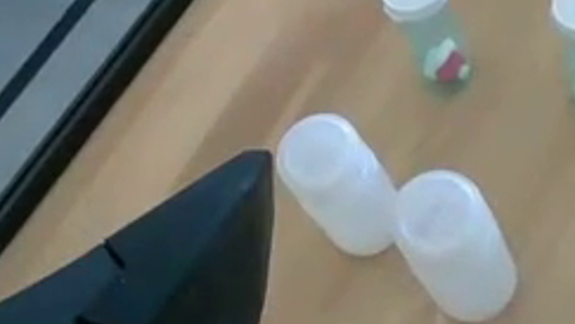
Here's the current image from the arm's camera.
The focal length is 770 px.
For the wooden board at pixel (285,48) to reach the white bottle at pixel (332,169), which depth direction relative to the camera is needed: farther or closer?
closer
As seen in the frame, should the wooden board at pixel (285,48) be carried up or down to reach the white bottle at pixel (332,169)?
down
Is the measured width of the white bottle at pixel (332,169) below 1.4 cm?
no
